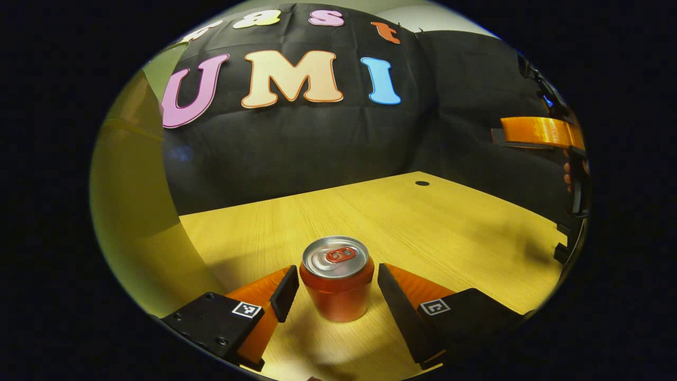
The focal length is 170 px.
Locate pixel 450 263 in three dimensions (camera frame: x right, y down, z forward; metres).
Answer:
(0.192, 0.137, 0.214)

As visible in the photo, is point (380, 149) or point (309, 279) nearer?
point (309, 279)

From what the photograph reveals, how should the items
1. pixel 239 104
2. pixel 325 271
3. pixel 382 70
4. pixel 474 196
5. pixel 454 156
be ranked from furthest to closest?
pixel 454 156, pixel 382 70, pixel 474 196, pixel 239 104, pixel 325 271

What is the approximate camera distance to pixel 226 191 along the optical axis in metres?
0.464

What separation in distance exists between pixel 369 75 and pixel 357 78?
6.9 centimetres

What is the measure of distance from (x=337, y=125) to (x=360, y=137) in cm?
10.6

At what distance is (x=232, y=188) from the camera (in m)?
0.473

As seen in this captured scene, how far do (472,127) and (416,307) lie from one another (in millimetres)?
915

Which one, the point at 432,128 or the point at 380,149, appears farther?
the point at 432,128

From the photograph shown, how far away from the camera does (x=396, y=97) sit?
1.960ft

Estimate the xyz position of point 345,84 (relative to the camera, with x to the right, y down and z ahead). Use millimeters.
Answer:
(29, -456, 506)

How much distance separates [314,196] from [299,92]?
405mm

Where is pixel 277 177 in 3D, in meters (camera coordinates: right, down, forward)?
(-0.197, -0.057, 0.525)

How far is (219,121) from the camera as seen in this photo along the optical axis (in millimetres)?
376

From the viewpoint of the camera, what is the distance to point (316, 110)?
49.9cm

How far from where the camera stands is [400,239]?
303 mm

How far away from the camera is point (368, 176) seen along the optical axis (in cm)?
66.6

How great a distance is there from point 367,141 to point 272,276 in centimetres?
60.6

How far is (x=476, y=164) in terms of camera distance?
1.992ft

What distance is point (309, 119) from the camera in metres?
0.501

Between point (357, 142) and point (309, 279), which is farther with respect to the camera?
point (357, 142)

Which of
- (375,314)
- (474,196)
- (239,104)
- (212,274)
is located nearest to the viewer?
(375,314)

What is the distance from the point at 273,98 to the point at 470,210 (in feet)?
2.305
